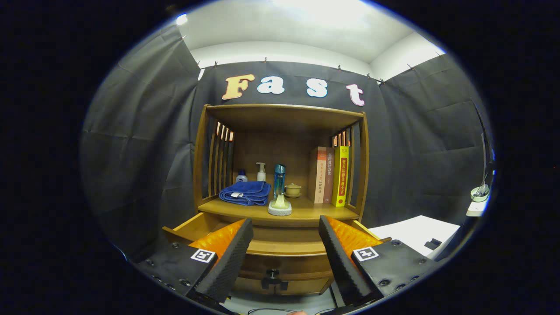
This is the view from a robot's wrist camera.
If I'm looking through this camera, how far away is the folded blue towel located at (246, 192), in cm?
Approximately 57.2 cm
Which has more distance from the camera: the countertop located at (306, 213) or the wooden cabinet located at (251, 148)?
The wooden cabinet
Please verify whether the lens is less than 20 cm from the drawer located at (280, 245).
No
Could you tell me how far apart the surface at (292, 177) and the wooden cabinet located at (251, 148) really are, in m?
Approximately 0.316 m
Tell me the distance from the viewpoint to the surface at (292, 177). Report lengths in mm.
Approximately 840 mm
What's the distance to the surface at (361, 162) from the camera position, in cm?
Approximately 46.7 cm
